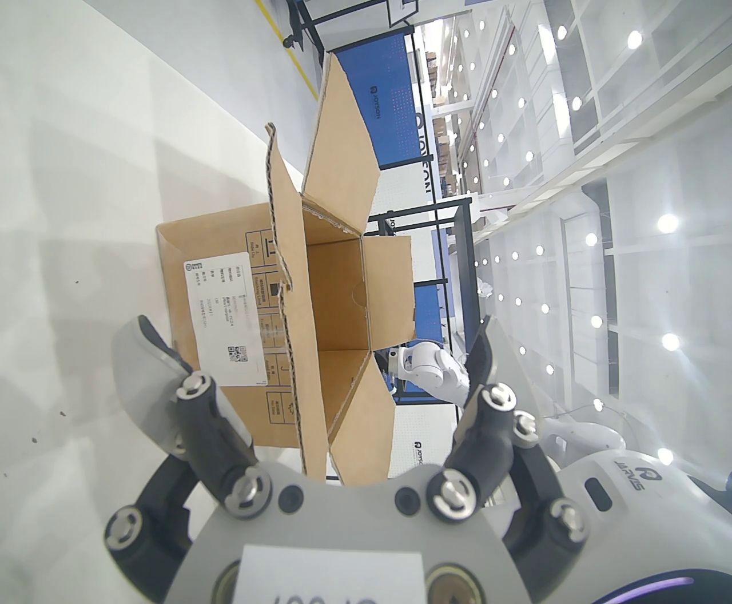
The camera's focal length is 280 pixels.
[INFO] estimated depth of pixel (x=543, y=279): 502 cm.
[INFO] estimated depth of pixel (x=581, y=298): 434 cm.
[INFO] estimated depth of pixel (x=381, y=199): 322 cm.
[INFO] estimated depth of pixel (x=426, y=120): 302 cm.
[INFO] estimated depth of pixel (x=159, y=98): 28 cm.
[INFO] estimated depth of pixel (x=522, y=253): 543 cm.
